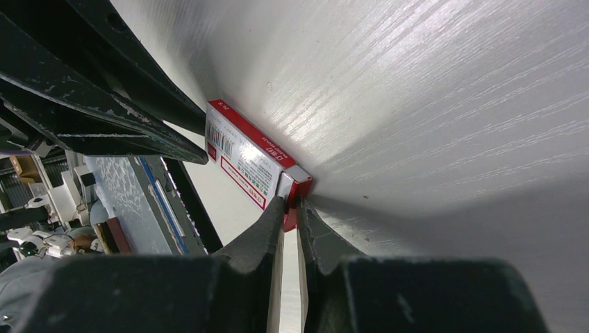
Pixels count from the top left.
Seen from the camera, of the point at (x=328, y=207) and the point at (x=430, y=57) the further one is the point at (x=328, y=207).
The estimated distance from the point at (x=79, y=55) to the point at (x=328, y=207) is 152 millimeters.
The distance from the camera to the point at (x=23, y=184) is 2989 millimeters.
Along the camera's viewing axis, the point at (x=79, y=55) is 157 millimeters out.
